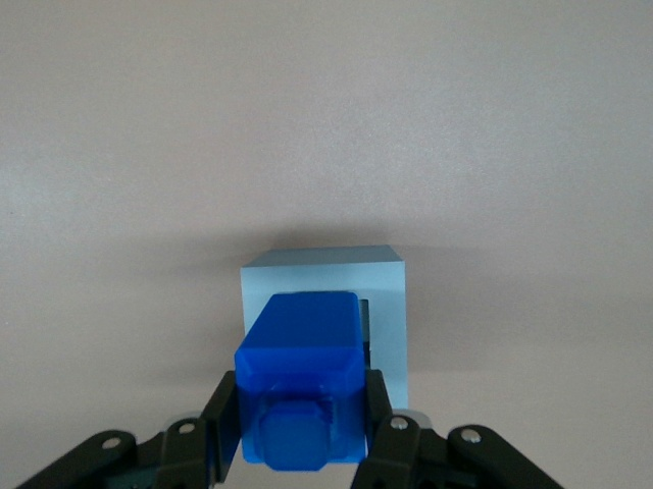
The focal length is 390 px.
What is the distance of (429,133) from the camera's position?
279 millimetres

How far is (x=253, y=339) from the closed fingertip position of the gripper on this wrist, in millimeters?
26

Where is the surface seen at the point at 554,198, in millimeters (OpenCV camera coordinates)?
(161, -34, 282)

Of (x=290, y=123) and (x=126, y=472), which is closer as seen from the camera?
(x=126, y=472)

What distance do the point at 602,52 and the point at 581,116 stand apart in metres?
0.044

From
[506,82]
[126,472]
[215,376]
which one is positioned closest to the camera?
[126,472]

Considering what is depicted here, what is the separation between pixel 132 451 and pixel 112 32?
291mm

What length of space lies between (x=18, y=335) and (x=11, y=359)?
0.069 ft

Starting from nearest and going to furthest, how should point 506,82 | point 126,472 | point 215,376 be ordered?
1. point 126,472
2. point 506,82
3. point 215,376

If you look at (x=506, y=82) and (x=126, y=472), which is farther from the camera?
(x=506, y=82)

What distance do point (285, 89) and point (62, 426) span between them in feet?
1.051

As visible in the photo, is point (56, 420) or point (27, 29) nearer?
point (27, 29)

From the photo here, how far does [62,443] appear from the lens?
0.318 m

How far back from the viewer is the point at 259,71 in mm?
278

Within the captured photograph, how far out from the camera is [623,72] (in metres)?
0.270

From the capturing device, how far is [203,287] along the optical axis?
298 mm

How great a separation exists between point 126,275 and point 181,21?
0.624 feet

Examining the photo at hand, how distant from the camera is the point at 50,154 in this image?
0.290 metres

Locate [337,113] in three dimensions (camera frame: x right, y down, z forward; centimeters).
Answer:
(0.4, -9.4, 28.0)

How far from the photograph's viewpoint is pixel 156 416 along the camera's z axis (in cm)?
31.2

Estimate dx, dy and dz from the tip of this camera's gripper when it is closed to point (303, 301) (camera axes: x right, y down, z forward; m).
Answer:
(-0.004, -0.025, 0.044)

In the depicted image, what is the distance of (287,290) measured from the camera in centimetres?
21.9

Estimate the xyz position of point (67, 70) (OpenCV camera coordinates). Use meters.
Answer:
(-0.191, -0.127, 0.282)

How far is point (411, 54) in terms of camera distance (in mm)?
273

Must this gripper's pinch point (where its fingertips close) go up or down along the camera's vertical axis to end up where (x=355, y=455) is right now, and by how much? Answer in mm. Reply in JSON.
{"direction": "down", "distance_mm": 23}

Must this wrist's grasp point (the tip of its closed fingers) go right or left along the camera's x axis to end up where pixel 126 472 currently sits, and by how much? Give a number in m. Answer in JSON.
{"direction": "left", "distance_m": 0.042}

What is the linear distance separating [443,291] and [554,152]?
0.127 meters
